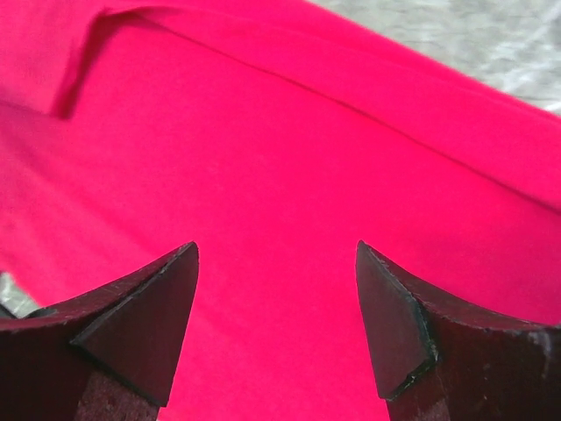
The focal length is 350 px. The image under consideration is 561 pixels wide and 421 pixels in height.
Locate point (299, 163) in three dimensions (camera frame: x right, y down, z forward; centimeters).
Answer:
(0.9, -3.4, 25.9)

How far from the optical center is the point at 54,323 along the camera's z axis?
0.210 ft

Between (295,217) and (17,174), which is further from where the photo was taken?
(17,174)

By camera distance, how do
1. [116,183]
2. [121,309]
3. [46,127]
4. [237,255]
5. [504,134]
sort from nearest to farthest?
[121,309], [504,134], [237,255], [116,183], [46,127]

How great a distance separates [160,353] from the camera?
0.351ft

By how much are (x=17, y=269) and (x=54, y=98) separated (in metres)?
0.179

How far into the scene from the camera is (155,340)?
0.103m

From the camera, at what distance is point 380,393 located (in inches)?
4.28

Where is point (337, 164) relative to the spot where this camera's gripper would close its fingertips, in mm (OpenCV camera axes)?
(41, -51, 101)

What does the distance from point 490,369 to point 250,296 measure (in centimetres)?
23.3

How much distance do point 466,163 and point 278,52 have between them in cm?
15.8

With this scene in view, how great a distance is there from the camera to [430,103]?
22.6 centimetres

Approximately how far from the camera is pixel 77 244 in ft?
1.069

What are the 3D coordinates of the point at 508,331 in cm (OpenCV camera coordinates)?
(3.0, 1.6, 4.6)

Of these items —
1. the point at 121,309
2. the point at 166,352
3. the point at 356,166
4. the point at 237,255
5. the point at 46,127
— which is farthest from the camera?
the point at 46,127

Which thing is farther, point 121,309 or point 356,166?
point 356,166

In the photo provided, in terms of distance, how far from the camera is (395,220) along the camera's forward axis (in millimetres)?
238

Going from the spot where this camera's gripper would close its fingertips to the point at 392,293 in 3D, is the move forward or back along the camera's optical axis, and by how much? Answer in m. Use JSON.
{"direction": "back", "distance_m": 0.054}

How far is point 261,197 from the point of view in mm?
269

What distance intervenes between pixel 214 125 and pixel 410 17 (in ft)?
0.541

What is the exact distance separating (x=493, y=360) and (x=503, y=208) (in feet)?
0.661

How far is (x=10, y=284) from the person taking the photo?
36.2 cm

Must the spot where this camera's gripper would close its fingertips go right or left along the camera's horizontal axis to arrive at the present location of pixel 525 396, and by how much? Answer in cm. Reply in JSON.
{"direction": "right", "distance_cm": 3.8}

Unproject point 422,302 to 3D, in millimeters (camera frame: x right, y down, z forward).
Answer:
(33, 23, 84)

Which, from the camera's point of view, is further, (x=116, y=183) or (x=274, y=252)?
(x=116, y=183)

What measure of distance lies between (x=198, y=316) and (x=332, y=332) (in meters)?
0.112

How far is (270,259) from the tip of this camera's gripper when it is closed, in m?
0.120
